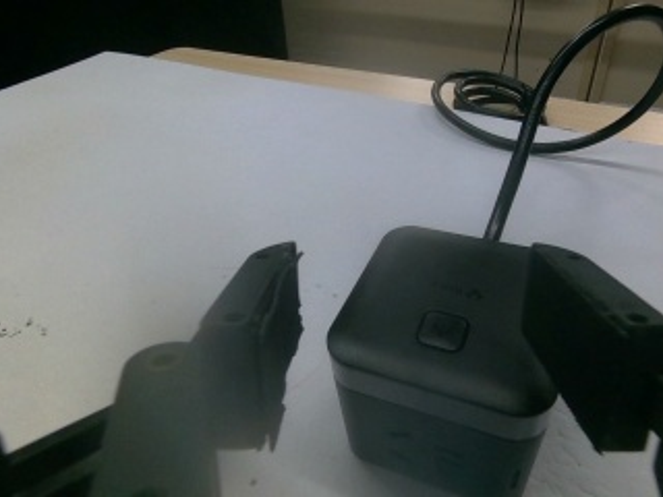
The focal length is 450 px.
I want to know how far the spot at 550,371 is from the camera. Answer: about 0.100 m
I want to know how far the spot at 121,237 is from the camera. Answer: about 0.269 m
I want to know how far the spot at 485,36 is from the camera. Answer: about 1.283 m
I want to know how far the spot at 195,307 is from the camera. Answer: about 0.217 m
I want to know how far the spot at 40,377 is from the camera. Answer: about 0.198 m
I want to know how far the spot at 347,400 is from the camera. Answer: about 0.128 m
